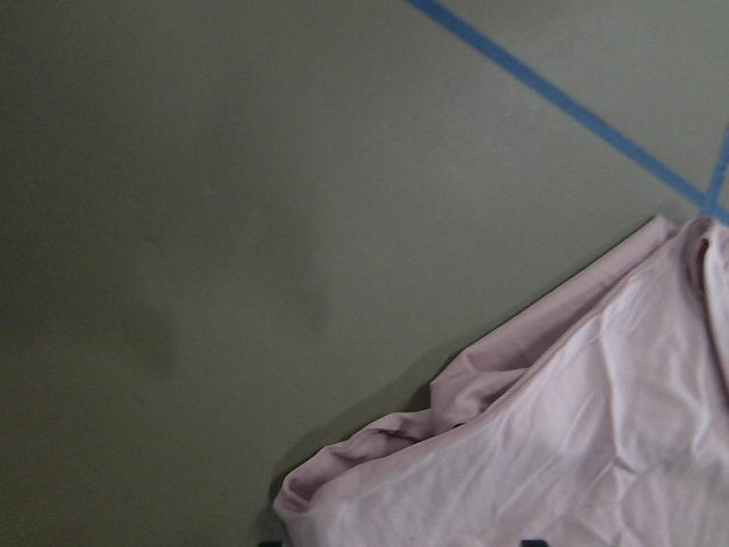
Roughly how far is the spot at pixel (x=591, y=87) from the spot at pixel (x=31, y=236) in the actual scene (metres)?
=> 0.281 metres
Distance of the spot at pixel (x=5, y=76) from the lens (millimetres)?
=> 203 millimetres
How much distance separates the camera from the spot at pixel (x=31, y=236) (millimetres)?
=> 206 millimetres
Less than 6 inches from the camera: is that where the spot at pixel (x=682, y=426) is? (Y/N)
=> N
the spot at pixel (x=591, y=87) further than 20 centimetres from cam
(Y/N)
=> Y
